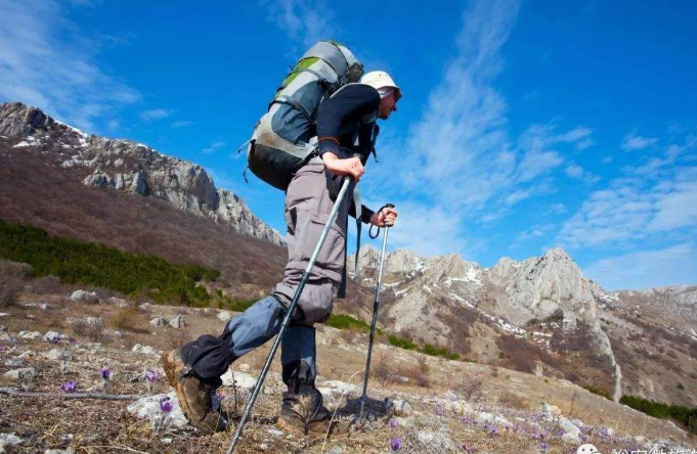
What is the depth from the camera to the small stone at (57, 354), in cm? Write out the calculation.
Edge pixels: (45, 355), (72, 355)
Actual size across the line of sight ≈ 31.0 cm
Apparent size = 72 - 45 = 27 px
Focal length ≈ 400 px
Depth = focal length · actual size / apparent size = 400 · 31.0 / 27 = 459.3 cm
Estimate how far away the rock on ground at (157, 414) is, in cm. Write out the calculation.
Edge pixels: (127, 411), (182, 411)
Actual size across the line of sight ≈ 31.0 cm
Apparent size = 182 - 127 = 55 px
Depth = focal length · actual size / apparent size = 400 · 31.0 / 55 = 225.5 cm
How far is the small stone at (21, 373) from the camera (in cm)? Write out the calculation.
Edge pixels: (2, 375), (36, 372)
Actual size across the line of sight ≈ 26.1 cm
Apparent size = √((36 - 2)² + (375 - 372)²) = 34 px
Depth = focal length · actual size / apparent size = 400 · 26.1 / 34 = 307.1 cm
